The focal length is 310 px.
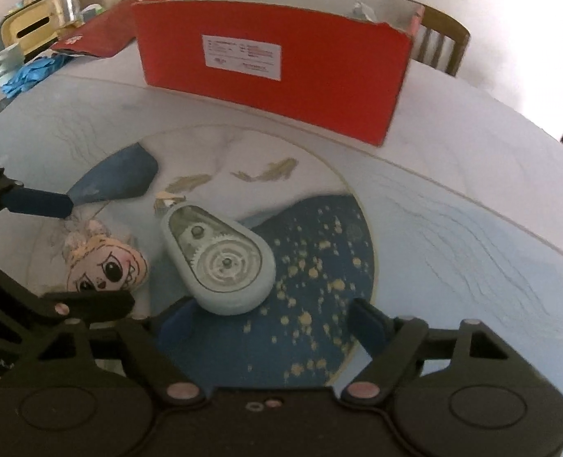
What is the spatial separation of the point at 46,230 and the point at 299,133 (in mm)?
226

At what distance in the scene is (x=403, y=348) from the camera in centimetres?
7.4

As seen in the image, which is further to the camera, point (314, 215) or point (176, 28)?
point (176, 28)

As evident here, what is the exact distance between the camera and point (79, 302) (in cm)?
11.7

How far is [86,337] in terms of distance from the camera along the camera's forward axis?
71mm

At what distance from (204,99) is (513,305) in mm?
330

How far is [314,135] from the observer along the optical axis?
256 mm

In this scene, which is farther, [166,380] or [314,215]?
[314,215]

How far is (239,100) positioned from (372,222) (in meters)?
0.177

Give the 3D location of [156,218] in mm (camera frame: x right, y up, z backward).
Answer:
(-85, 7, -197)

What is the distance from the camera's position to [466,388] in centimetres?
5.1

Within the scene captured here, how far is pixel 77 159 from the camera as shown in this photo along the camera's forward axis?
0.233 m

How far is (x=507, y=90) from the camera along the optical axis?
787mm

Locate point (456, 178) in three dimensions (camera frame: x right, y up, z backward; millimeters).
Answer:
(155, 44, -236)

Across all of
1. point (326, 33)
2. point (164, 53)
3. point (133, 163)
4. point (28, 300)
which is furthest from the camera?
point (164, 53)

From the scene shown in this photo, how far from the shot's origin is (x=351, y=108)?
0.233m

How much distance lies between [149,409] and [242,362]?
0.102m

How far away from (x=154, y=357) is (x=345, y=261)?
0.136 metres

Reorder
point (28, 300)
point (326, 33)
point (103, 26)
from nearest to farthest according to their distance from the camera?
point (28, 300)
point (326, 33)
point (103, 26)

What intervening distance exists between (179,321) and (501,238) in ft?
0.770

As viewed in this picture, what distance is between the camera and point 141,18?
235mm

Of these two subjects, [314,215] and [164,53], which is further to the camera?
[164,53]

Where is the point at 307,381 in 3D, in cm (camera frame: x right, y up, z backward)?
(1.3, -7.6, -13.9)
